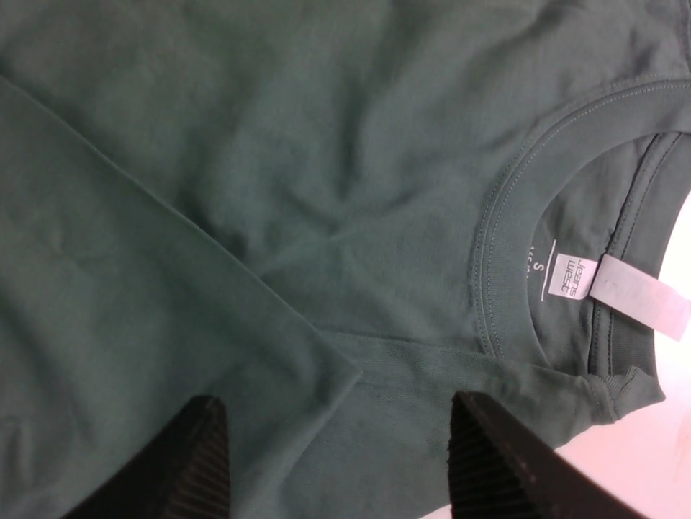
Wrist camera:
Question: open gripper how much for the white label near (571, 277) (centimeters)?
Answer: 2.0cm.

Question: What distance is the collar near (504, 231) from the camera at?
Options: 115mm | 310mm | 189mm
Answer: 310mm

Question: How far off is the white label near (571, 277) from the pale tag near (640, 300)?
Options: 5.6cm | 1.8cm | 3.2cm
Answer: 3.2cm

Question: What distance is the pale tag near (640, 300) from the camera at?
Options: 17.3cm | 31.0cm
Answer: 31.0cm

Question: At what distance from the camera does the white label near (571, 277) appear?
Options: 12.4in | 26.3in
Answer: 12.4in

